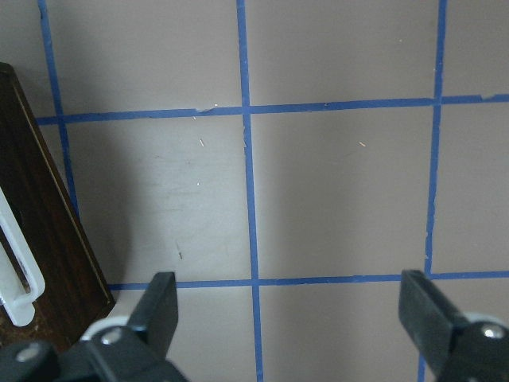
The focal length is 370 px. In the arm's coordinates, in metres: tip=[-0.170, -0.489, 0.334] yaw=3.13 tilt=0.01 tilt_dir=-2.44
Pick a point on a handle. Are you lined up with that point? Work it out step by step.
Handle: at (17, 302)
Spot straight below the gripper: (273, 169)
Offset right in the picture ≈ -0.242 m
Offset up in the picture ≈ -0.095 m
Picture right, in the arm's axes = (cos(yaw), sin(yaw)) = (cos(3.13), sin(3.13)) = (-1.000, 0.012)
Picture up, in the arm's axes = (-sin(yaw), cos(yaw)) = (-0.012, -1.000)
Move = offset right × picture right + offset up × picture up = -0.242 × (-1.000, 0.012) + (-0.095) × (-0.012, -1.000) = (0.243, 0.092) m
New position = tip + move = (-0.170, -0.489) + (0.243, 0.092) = (0.073, -0.397) m
Length of the move = √(0.243² + 0.092²) = 0.260 m
Lined up (within 0.02 m)? 0.260 ≥ 0.02, so no
